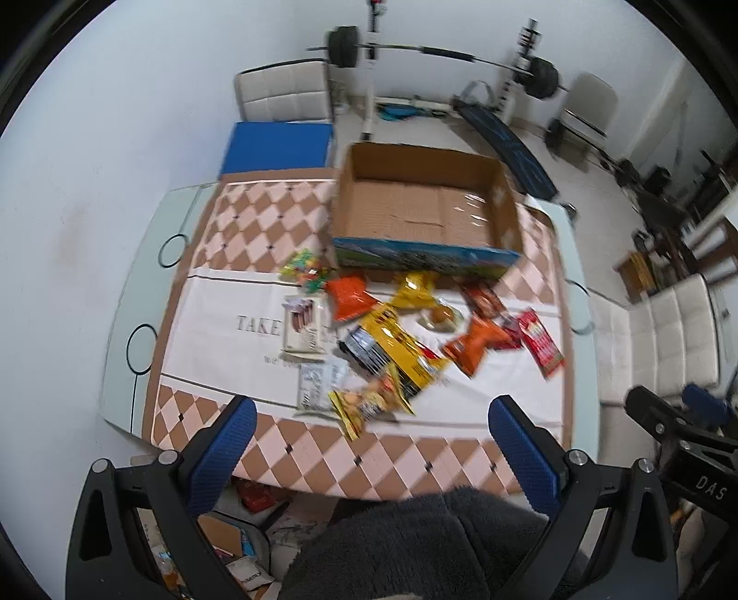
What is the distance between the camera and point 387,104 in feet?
5.658

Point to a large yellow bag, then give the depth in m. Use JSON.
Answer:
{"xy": [396, 355], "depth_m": 0.455}

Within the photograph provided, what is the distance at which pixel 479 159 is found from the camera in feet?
1.639

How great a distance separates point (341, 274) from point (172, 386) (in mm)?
423

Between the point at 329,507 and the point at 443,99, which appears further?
the point at 443,99

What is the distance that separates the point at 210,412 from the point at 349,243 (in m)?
0.404

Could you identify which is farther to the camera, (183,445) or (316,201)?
(316,201)

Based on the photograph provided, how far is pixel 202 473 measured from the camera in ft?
0.229

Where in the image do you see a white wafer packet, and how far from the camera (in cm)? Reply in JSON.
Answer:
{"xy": [302, 325], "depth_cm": 48.9}

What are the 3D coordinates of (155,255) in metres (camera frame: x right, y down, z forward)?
(-0.574, -0.162, 0.582)

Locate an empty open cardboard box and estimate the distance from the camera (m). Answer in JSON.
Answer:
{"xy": [422, 213], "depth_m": 0.580}

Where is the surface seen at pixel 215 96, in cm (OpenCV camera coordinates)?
(-58.4, -82.7, 70.0)

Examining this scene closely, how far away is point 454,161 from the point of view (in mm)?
517

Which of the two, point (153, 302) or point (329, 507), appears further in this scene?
point (329, 507)

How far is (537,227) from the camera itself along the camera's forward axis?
58.4 cm

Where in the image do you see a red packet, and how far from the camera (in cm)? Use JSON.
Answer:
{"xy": [542, 344], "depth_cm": 48.3}

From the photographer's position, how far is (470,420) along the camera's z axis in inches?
17.70

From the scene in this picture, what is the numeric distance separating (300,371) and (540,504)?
44.9 centimetres

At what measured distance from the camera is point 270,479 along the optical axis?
0.415 meters

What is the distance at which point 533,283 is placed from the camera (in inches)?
21.00

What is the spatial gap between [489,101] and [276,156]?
178.8 cm
